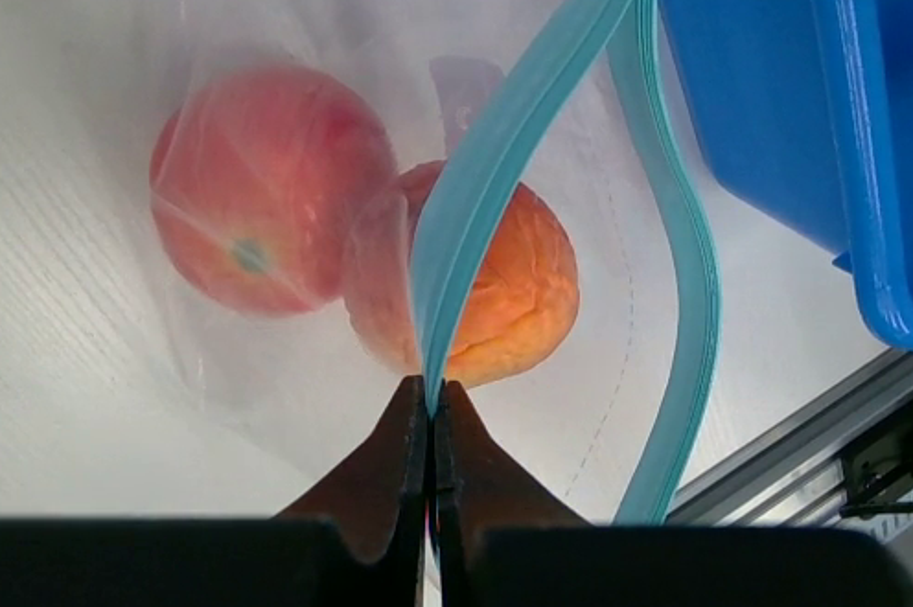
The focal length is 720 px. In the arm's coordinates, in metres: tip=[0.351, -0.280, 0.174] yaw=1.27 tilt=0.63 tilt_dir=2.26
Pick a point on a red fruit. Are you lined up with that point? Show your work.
Red fruit: pixel (265, 168)
Where the gripper would land, going straight down: (361, 304)
Error right in the picture ≈ -0.020 m
Error up in the picture ≈ 0.035 m
Picture right, in the arm's axes = (cos(yaw), sin(yaw)) = (cos(1.27), sin(1.27)) = (0.296, 0.955)
Picture up, in the arm's axes = (-sin(yaw), cos(yaw)) = (-0.955, 0.296)
Move = error right × picture right + error up × picture up = -0.020 × (0.296, 0.955) + 0.035 × (-0.955, 0.296) = (-0.039, -0.009) m
New position = tip + move = (0.351, -0.280) + (-0.039, -0.009) = (0.312, -0.289) m
Length of the move = √((-0.039)² + (-0.009)²) = 0.040 m
Lined up (within 0.02 m)? 0.040 ≥ 0.02, so no
